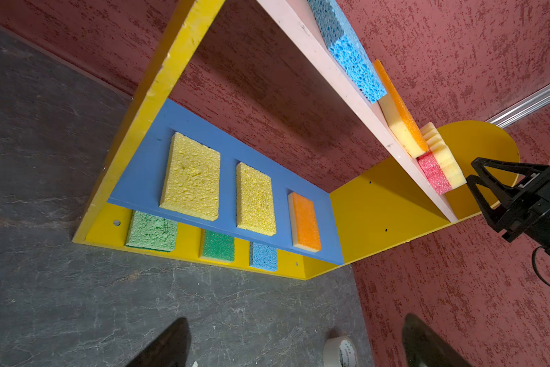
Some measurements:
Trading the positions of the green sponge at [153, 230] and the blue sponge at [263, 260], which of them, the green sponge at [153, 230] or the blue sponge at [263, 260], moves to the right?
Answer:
The green sponge.
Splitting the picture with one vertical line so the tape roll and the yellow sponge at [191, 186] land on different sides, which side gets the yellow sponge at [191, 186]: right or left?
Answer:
Left.
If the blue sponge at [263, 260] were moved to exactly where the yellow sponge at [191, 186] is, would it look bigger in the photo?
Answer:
Yes.
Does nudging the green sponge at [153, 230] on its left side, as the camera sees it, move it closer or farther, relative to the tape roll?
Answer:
Closer.
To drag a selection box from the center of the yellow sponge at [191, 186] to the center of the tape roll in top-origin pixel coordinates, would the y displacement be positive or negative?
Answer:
Positive.
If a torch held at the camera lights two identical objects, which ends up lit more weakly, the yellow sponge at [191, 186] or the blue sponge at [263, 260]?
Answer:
The blue sponge.
